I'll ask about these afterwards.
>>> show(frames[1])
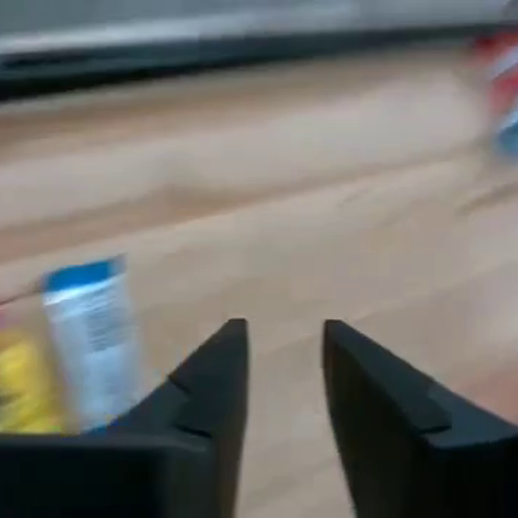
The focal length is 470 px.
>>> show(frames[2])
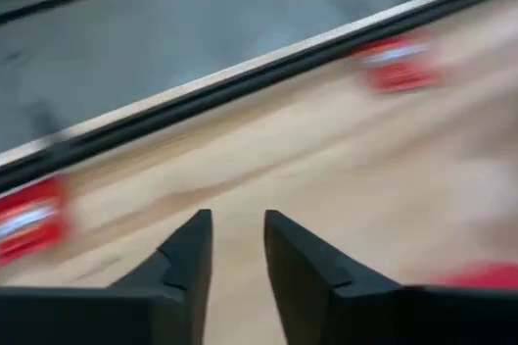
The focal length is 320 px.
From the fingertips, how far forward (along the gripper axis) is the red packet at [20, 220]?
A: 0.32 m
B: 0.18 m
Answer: B
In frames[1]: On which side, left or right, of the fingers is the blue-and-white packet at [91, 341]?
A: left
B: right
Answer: A
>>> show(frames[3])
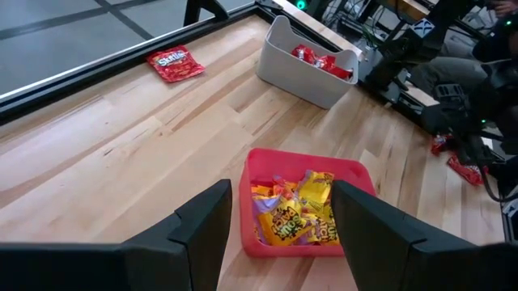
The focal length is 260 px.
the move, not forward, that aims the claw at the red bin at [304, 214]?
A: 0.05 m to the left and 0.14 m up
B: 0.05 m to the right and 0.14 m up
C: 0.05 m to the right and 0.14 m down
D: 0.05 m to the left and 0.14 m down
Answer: C
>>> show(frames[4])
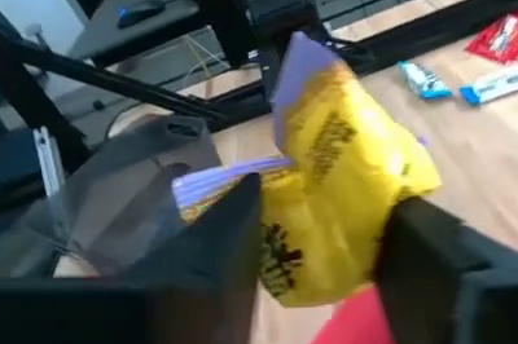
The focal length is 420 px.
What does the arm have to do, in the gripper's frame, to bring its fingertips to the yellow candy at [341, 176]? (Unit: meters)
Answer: 0.00 m to the right, 0.01 m up and 0.02 m back
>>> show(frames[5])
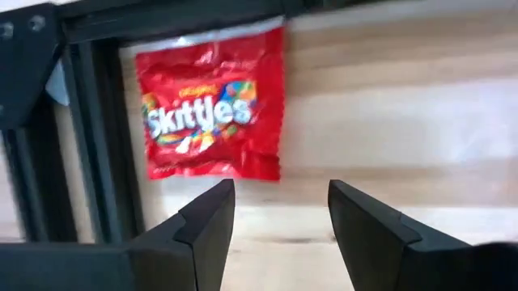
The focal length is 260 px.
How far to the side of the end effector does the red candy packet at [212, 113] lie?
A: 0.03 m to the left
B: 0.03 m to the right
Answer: A
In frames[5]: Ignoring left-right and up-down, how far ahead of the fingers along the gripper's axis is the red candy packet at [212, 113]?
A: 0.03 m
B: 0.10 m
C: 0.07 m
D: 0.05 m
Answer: A
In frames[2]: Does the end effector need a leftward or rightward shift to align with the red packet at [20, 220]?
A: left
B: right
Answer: A
